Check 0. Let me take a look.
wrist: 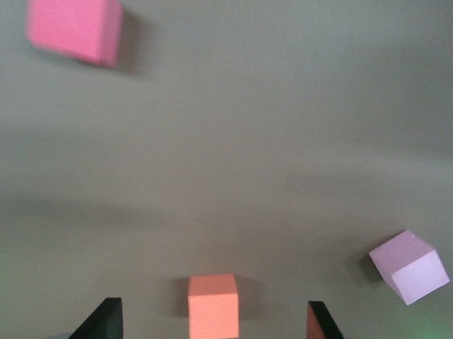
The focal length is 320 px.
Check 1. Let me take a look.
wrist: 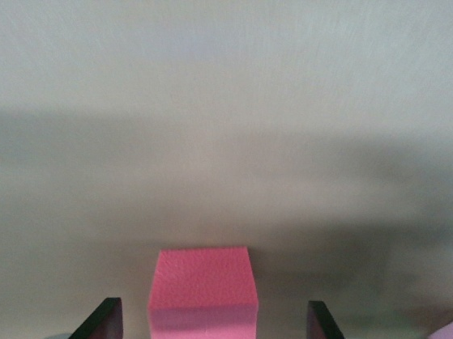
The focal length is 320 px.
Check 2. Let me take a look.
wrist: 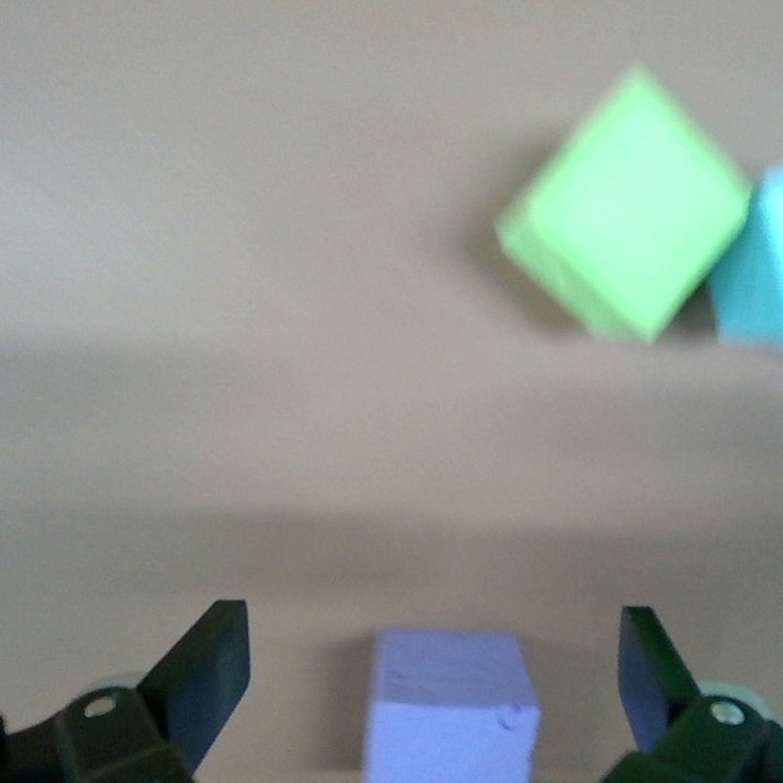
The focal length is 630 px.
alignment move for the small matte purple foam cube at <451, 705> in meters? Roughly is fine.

Roughly 0.00 m right and 0.05 m down.

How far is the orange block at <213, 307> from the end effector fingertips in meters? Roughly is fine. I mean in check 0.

The gap is 0.23 m.

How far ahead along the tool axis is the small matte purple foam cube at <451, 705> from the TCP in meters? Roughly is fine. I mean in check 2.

Around 0.05 m forward.

